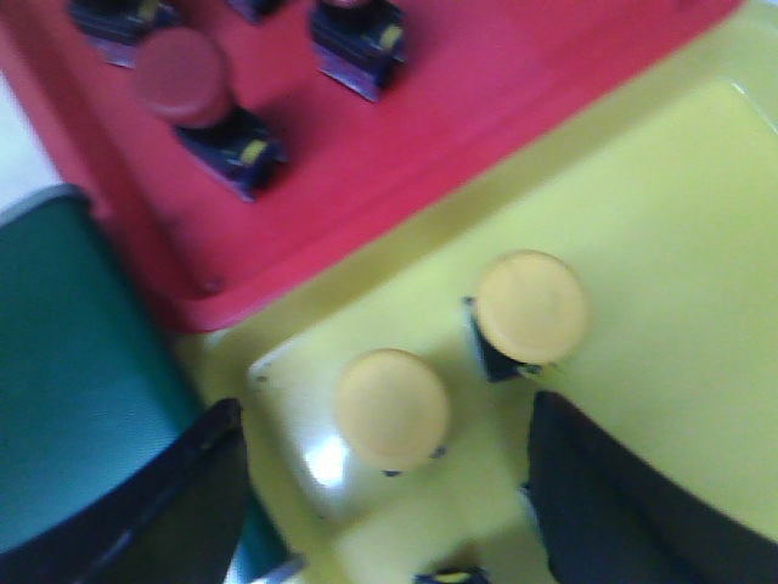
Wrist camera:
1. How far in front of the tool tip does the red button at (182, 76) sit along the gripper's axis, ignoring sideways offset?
5.4 in.
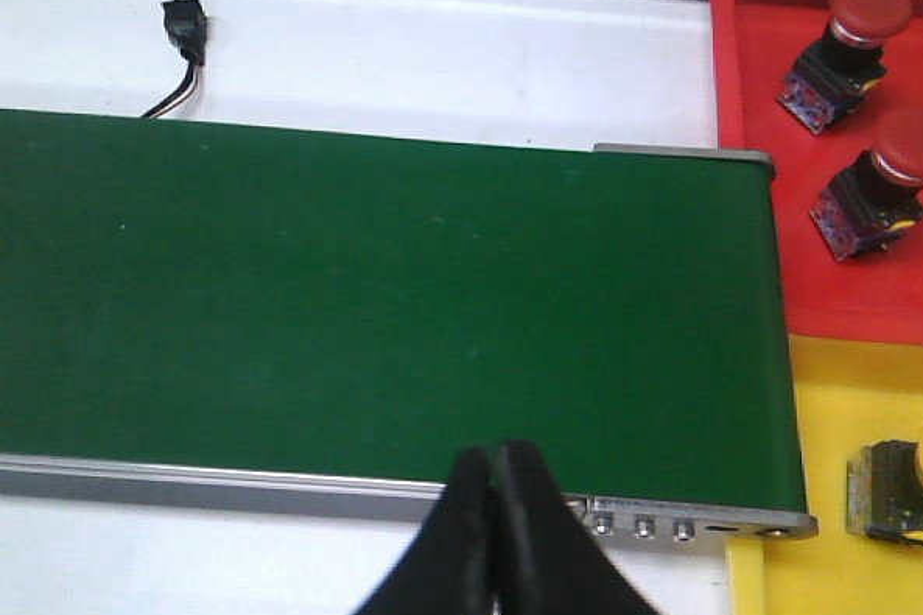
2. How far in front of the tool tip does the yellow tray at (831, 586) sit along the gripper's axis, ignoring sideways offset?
6.3 in.
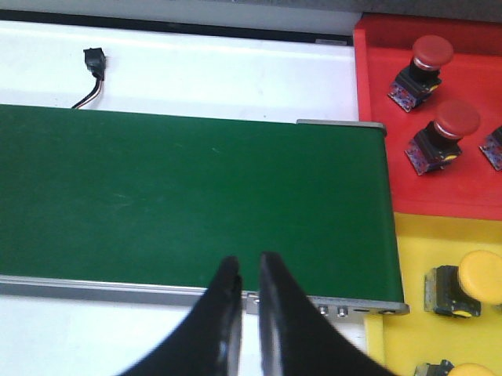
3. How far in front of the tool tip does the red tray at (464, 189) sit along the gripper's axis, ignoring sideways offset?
10.2 in.
